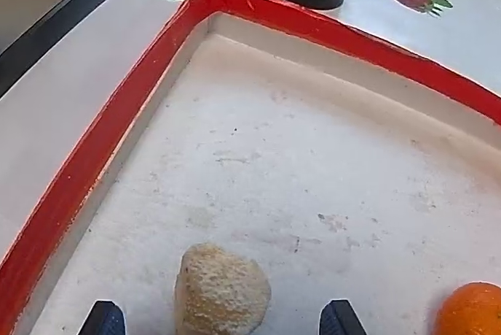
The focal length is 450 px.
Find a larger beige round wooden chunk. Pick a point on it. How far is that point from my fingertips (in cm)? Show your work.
Where the fingertips would meet: pixel (219, 312), depth ≈ 13.1 cm
Larger beige round wooden chunk: pixel (221, 290), depth ≈ 12.9 cm
Forward = object depth - fingertip depth = 12.9 - 13.1 = -0.2 cm
Right of the fingertips ≈ 0.0 cm
Down from the fingertips ≈ -0.7 cm
Total distance = √(forward² + right² + down²) = √((-0.2)² + 0.0² + (-0.7)²) = 0.7 cm
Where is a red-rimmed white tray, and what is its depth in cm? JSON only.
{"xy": [265, 129], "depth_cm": 20.2}
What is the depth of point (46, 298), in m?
0.149
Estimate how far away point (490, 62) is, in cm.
27.4
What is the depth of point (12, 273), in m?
0.127
